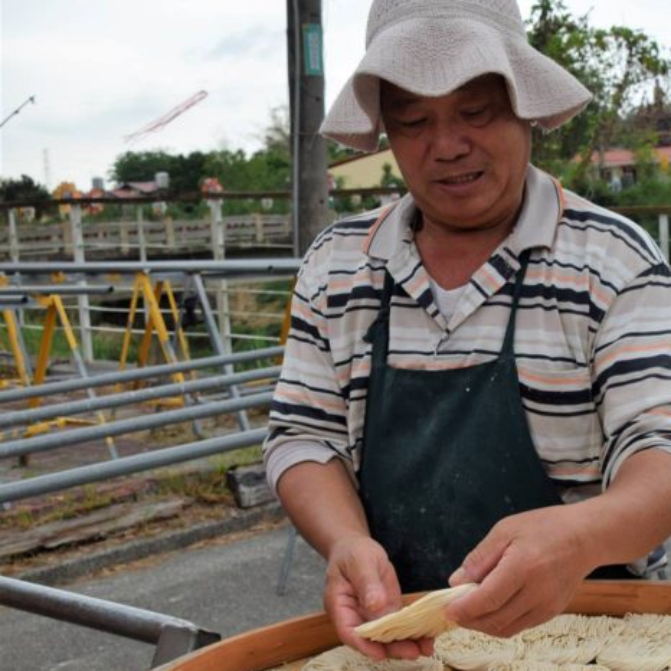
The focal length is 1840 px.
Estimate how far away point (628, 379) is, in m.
2.31
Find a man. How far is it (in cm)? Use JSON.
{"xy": [477, 340], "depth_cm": 242.9}
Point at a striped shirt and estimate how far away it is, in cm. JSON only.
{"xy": [560, 340], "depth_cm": 239.8}
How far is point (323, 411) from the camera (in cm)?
252.7
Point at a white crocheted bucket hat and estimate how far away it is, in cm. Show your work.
Pixel: (448, 48)
Opposite edges: (366, 51), (572, 75)
Apparent size = √((572 − 366)² + (75 − 51)²) = 207 px
Physical size ≈ 26.3 cm
Distance from the camera = focal length × physical size ÷ apparent size = 1840 × 26.3 ÷ 207 = 233.8 cm
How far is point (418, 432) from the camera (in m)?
2.46
